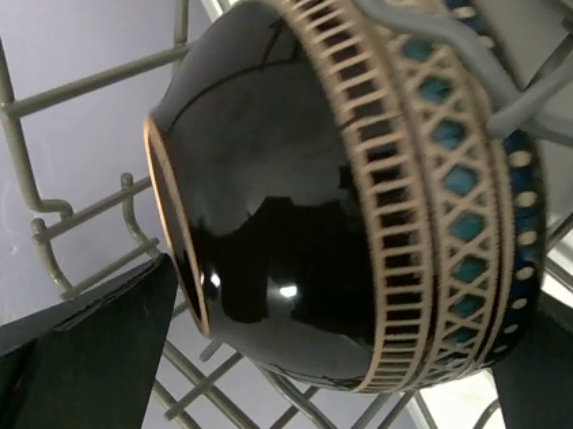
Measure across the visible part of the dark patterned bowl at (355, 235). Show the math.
Real size: about 8.4 cm
Edges: (170, 86), (523, 320)
Size in the image = sqrt((523 - 170)^2 + (320 - 86)^2) = 424 px
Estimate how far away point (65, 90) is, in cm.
14.9
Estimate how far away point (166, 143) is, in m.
0.102
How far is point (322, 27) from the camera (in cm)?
9.0
